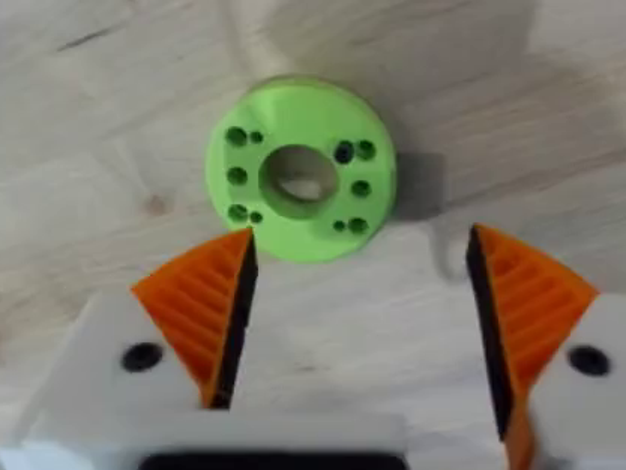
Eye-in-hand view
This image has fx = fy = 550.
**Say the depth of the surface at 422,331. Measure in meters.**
0.310 meters.

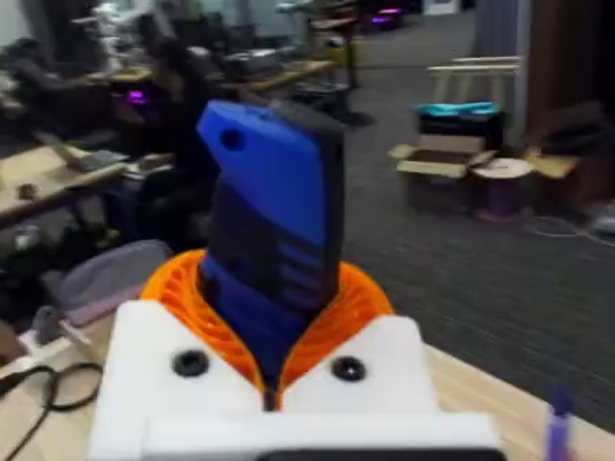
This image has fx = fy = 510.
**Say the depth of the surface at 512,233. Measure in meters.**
3.009 meters.

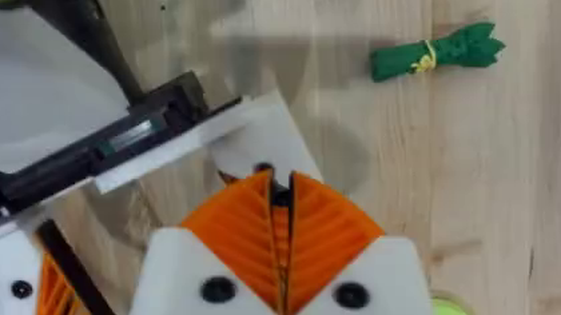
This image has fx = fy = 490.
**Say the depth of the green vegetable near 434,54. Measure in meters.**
0.374 meters.

